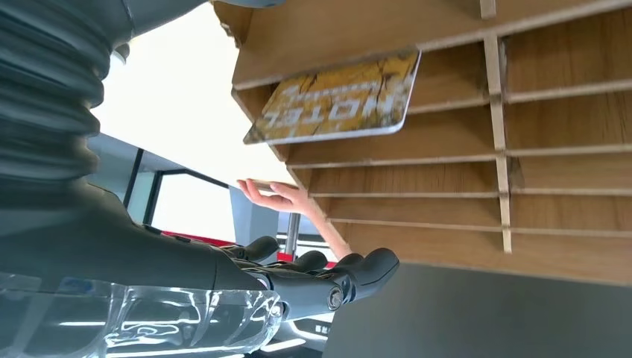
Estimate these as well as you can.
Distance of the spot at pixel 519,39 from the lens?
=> approx. 10.6cm
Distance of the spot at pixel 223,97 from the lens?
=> approx. 31.6cm
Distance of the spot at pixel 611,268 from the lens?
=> approx. 15.0cm
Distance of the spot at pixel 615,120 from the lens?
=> approx. 10.7cm
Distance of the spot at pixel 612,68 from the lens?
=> approx. 9.1cm
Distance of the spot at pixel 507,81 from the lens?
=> approx. 10.4cm
